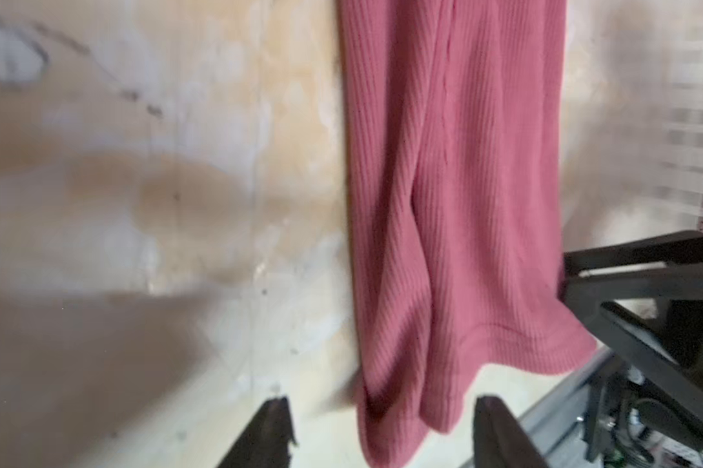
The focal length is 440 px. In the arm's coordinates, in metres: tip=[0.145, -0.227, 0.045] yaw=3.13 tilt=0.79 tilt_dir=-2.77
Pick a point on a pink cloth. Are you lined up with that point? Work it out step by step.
Pink cloth: pixel (450, 95)
Where the gripper would land if lowered vertically: (281, 349)
Gap right in the image ≈ 0.056 m
Gap up in the image ≈ 0.065 m
Image right, in the arm's axes = (cos(yaw), sin(yaw)) = (cos(3.13), sin(3.13)) = (-1.000, 0.012)
Image up, in the arm's axes = (-sin(yaw), cos(yaw)) = (-0.012, -1.000)
Move = gap right × image right + gap up × image up = 0.056 × (-1.000, 0.012) + 0.065 × (-0.012, -1.000) = (-0.057, -0.064) m
Goal = tip + move = (0.145, -0.227) + (-0.057, -0.064) = (0.088, -0.291) m
Distance to move = √((-0.057)² + (-0.064)²) = 0.086 m
Lined up (within 0.02 m)? 0.086 ≥ 0.02, so no
